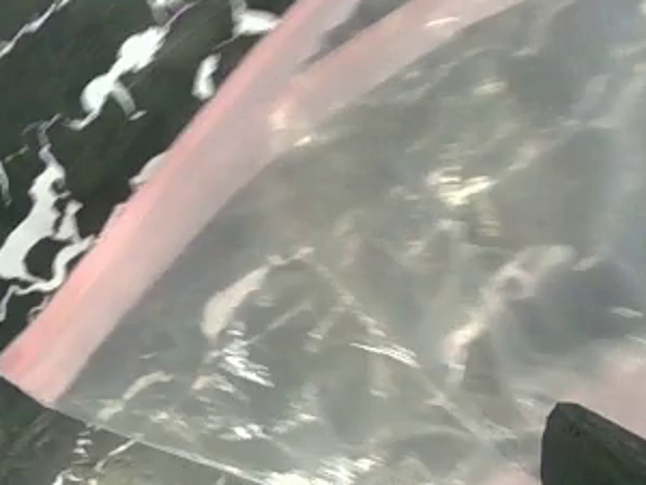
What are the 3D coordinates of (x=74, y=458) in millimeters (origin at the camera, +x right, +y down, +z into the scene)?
(-73, 63, 265)

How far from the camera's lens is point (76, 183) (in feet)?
0.84

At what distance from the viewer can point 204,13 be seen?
26.0cm

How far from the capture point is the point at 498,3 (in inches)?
10.62

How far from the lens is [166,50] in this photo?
25.9 centimetres

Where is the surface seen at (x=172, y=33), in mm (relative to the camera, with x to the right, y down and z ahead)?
(-42, -57, 259)

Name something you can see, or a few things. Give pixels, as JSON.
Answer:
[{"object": "pink zipper", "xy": [303, 93]}, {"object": "zip-top bag", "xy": [501, 284]}]

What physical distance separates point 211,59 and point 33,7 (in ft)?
0.16

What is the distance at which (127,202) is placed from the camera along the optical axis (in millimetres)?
257

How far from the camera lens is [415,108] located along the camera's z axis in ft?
0.83

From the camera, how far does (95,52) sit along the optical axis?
0.26 metres

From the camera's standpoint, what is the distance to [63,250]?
259 millimetres
